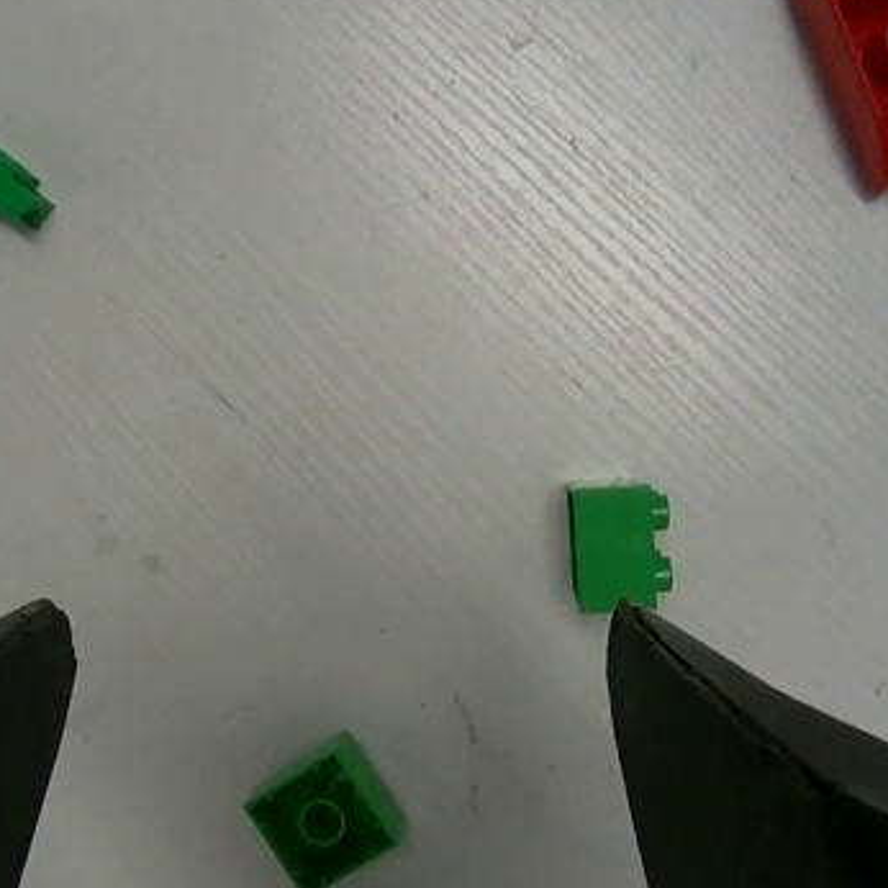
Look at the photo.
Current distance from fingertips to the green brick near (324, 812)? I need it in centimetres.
around 14.6 centimetres
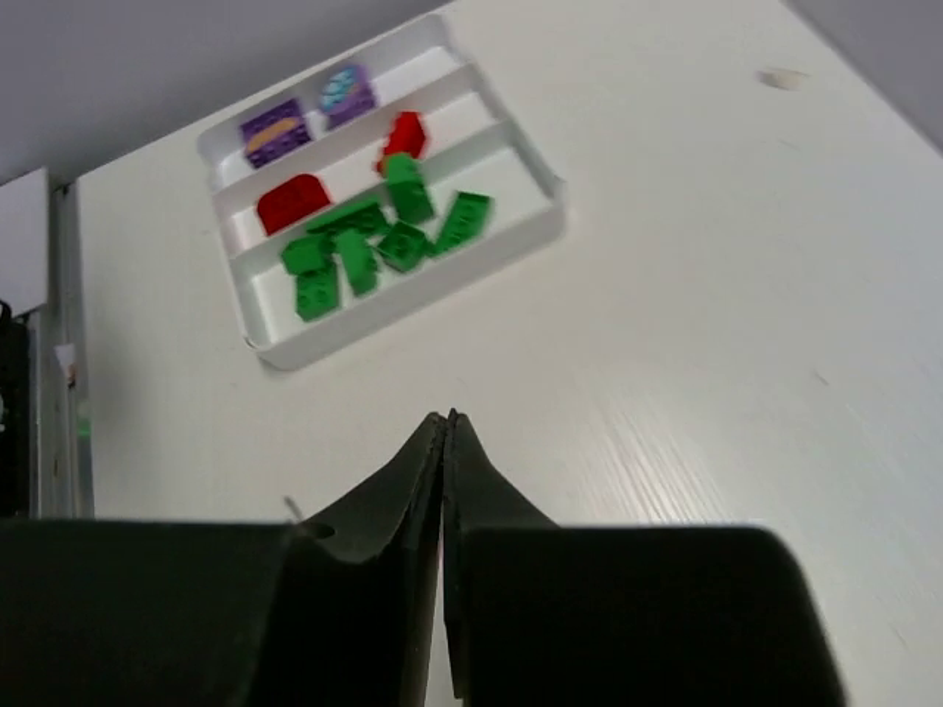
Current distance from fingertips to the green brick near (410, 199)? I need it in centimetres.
around 34.1 centimetres
